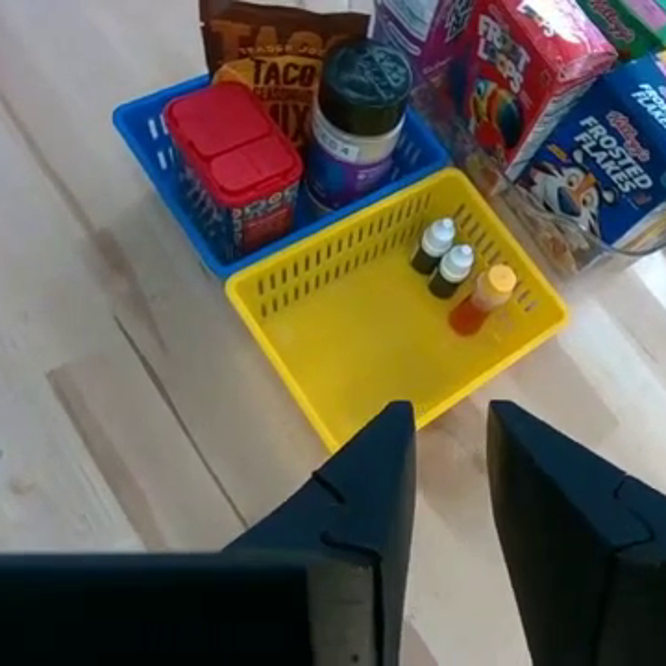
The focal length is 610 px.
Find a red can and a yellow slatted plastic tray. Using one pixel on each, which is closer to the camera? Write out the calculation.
Red can: pixel (243, 160), depth ≈ 28.8 cm
Yellow slatted plastic tray: pixel (341, 311), depth ≈ 36.0 cm
Comparison: 28.8 < 36.0
Answer: red can
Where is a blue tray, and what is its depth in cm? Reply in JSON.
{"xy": [419, 158], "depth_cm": 35.7}
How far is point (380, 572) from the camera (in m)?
0.061
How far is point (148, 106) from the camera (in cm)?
31.9
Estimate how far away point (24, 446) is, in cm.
29.8
